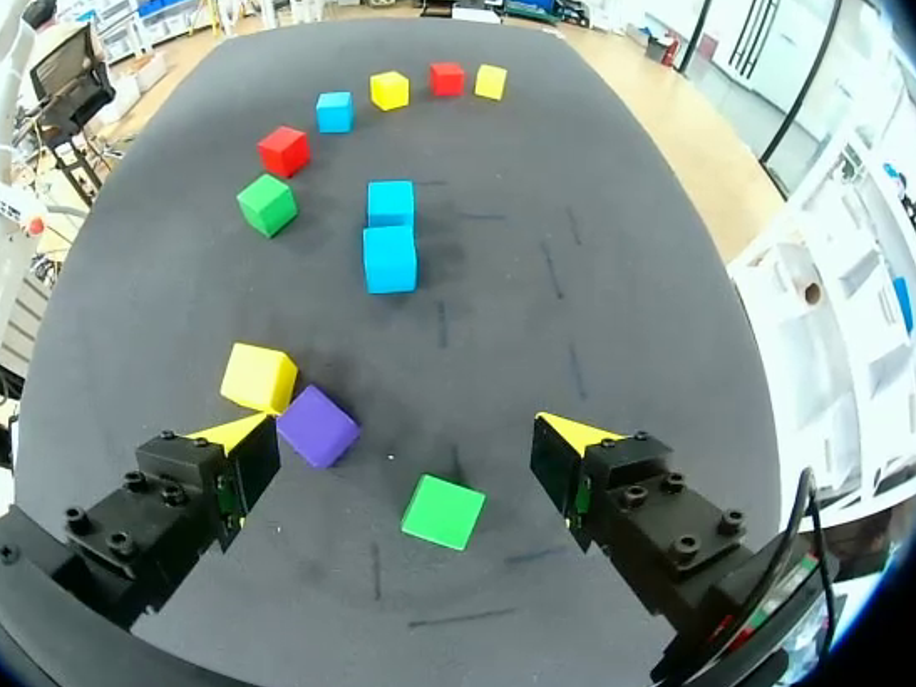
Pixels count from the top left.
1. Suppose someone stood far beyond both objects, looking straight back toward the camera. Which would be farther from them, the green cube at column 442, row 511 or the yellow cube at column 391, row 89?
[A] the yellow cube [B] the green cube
[B]
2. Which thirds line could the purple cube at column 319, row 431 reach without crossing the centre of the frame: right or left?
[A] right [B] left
[B]
